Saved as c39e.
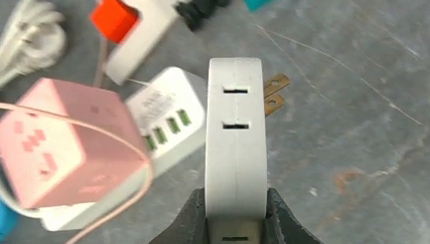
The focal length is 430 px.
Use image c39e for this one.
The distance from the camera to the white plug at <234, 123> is 0.122 m.
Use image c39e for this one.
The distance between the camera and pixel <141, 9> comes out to 0.337 m.
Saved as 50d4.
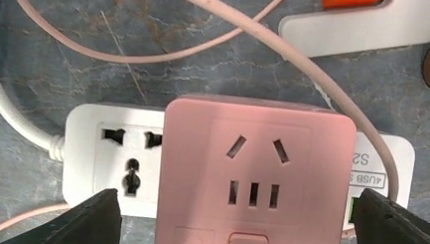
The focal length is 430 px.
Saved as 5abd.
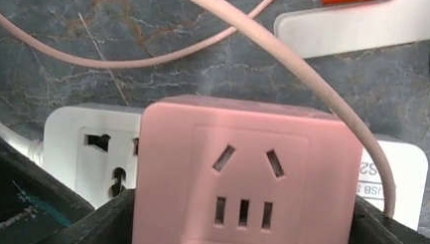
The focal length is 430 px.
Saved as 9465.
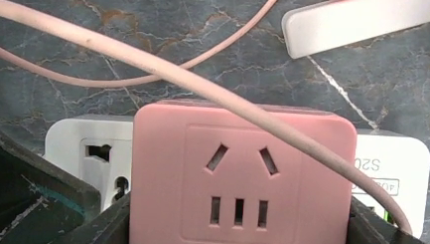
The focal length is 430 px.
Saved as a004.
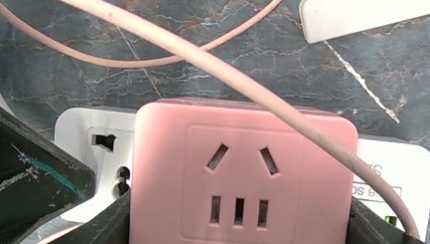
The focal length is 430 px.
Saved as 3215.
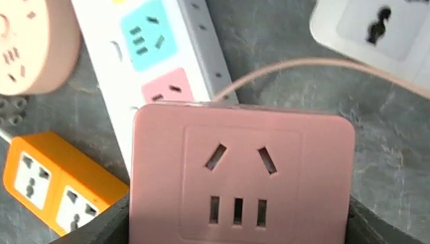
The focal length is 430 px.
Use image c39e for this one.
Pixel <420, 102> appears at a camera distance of 0.252 m.
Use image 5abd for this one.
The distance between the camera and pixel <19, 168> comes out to 0.123 m.
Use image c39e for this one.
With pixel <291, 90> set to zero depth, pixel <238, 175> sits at -0.175 m.
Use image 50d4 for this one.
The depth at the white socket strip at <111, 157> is 0.194 m.
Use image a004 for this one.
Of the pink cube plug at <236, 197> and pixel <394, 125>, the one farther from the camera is pixel <394, 125>.
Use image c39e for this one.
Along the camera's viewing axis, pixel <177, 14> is 0.333 m out.
